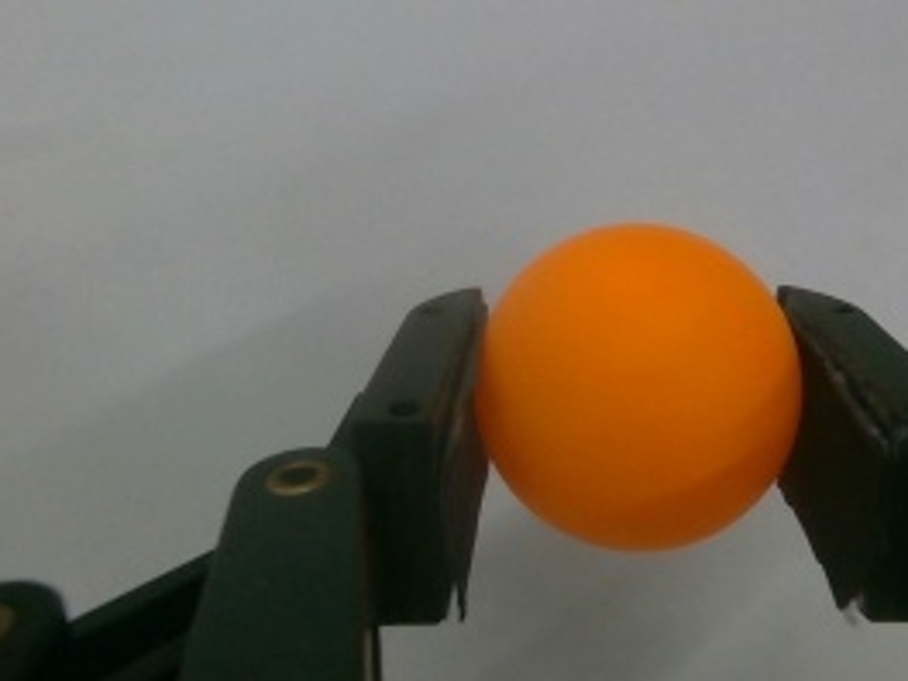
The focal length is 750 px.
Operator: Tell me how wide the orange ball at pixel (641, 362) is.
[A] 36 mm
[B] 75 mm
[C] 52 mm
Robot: A
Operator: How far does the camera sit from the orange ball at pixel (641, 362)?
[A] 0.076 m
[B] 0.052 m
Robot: A
